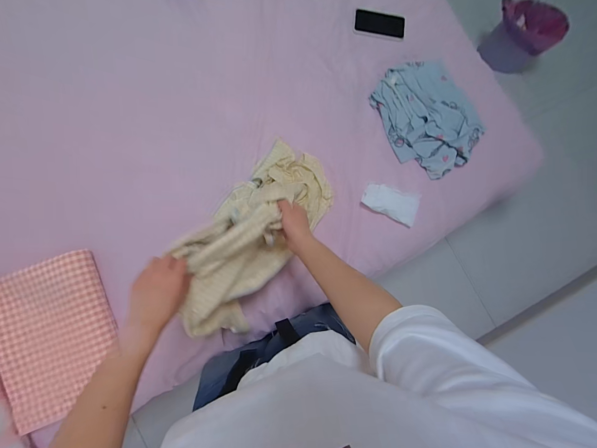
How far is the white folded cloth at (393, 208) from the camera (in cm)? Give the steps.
Edge pixels: (362, 196), (417, 213)
Real span ≈ 15.5 cm
Apparent span = √((417 - 362)² + (213 - 196)²) = 58 px
Focal length ≈ 280 px
Depth = focal length · real span / apparent span = 280 · 15.5 / 58 = 74.8 cm
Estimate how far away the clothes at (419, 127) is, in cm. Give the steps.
Edge pixels: (388, 69), (441, 177)
Real span ≈ 33.3 cm
Apparent span = √((441 - 388)² + (177 - 69)²) = 120 px
Depth = focal length · real span / apparent span = 280 · 33.3 / 120 = 77.7 cm
